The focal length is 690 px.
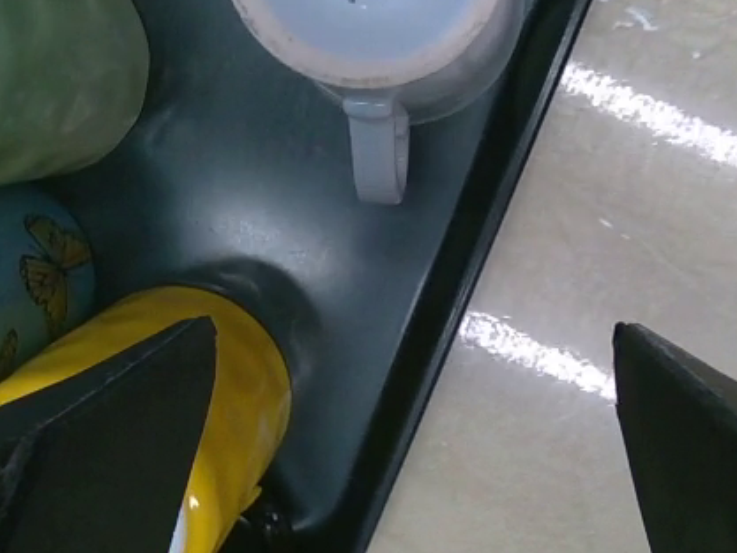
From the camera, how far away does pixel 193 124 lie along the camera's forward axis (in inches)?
10.37

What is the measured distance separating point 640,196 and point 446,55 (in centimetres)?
12.8

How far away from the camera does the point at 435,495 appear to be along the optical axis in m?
0.29

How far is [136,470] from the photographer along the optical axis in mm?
120

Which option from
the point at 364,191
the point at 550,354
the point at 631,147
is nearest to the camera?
the point at 364,191

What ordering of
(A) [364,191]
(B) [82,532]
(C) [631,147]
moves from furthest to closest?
(C) [631,147], (A) [364,191], (B) [82,532]

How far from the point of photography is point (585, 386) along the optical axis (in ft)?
0.88

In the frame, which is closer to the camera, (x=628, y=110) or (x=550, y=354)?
(x=628, y=110)

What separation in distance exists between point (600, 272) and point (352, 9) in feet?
0.49

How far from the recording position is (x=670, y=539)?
0.370 feet

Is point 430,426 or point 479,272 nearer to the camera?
point 479,272

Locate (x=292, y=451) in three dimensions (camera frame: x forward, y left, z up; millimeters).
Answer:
(290, 30, -70)

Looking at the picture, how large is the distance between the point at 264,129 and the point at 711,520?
0.21m

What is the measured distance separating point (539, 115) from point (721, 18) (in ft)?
0.26

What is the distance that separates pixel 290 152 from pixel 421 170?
0.05 m

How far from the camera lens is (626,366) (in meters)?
0.14

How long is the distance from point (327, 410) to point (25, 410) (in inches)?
7.39

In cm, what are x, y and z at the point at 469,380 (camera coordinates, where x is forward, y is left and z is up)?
(27.4, -4.0, -4.1)

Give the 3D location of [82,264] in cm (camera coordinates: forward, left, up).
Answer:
(27.4, 10.7, 0.5)

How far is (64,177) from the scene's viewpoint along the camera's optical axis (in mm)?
275

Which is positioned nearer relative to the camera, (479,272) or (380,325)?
(479,272)

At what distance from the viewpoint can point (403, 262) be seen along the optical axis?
0.866 ft

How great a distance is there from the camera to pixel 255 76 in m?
0.26
